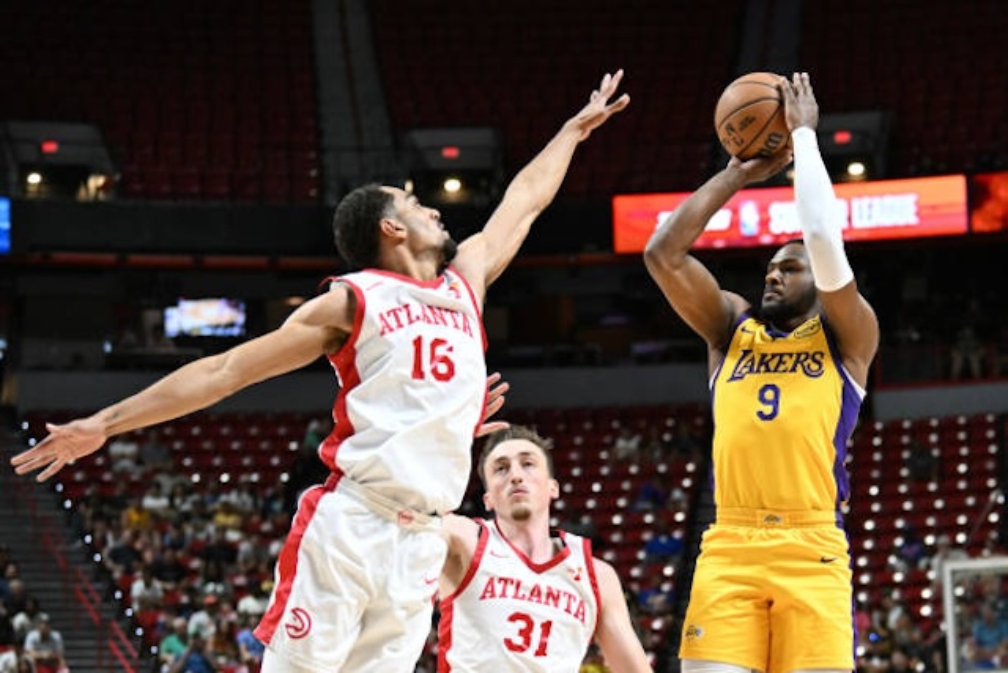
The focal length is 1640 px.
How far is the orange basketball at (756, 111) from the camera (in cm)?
593.8
